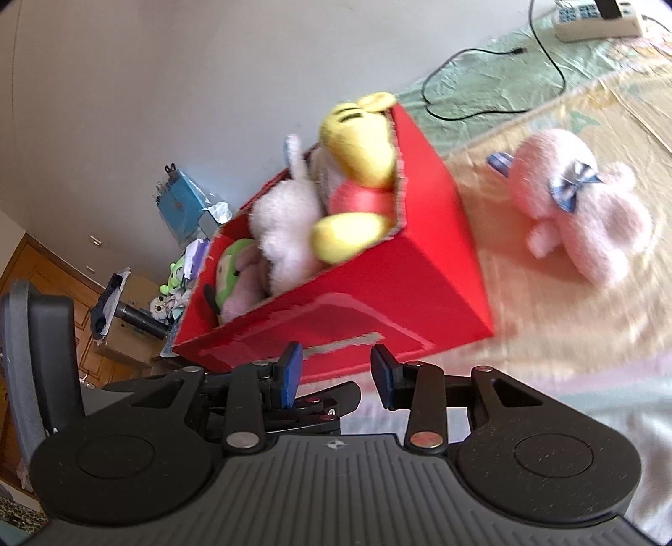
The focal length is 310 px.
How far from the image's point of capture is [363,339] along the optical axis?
0.214 meters

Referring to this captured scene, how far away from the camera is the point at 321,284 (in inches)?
6.48

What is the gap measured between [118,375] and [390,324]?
8.672 ft

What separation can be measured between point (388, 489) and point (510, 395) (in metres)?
0.049

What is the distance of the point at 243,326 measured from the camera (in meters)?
0.212

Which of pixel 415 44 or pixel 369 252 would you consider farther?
pixel 415 44

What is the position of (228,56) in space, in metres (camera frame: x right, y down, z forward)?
(-0.246, -0.478, 0.544)

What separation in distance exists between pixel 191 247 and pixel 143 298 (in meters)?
0.481

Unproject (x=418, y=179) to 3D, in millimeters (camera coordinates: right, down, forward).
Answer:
(48, -56, 182)

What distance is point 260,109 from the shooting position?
66.2cm

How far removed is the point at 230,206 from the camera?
959 mm

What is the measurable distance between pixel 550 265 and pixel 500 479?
0.713 ft

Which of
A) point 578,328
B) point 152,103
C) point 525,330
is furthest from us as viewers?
point 152,103

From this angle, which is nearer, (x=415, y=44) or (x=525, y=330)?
(x=525, y=330)

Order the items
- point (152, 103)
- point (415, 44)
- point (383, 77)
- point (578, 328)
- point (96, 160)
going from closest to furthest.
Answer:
point (578, 328), point (415, 44), point (383, 77), point (152, 103), point (96, 160)

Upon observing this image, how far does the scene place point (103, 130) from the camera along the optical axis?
73.7 centimetres

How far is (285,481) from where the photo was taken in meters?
0.045

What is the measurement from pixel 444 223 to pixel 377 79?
515 millimetres

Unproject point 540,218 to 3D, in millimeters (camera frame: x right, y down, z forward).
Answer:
(141, -37, 184)

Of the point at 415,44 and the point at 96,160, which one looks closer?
the point at 415,44

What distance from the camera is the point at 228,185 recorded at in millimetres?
891

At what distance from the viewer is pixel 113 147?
2.623 ft

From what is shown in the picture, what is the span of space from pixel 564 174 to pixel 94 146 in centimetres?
126.7
